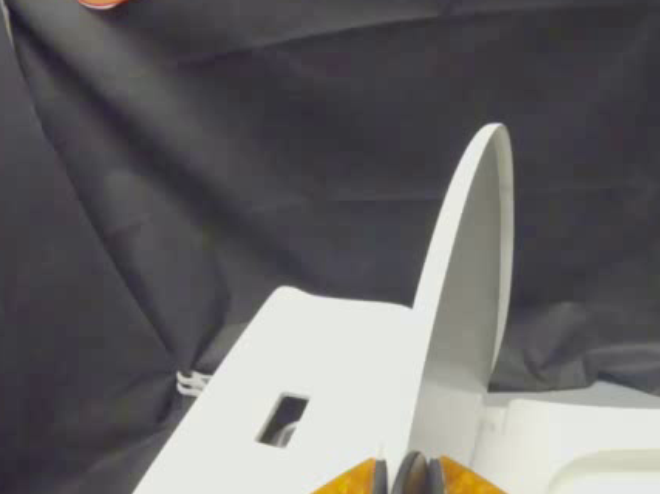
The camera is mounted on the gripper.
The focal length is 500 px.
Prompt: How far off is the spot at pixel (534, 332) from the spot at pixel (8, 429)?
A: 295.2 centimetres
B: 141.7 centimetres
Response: B

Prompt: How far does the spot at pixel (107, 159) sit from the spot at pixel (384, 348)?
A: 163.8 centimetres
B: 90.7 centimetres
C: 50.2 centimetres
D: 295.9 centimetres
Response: B

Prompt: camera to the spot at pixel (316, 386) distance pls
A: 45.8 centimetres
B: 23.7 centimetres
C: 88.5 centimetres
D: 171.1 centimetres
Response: A

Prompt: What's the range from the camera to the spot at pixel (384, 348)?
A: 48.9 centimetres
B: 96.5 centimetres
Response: A

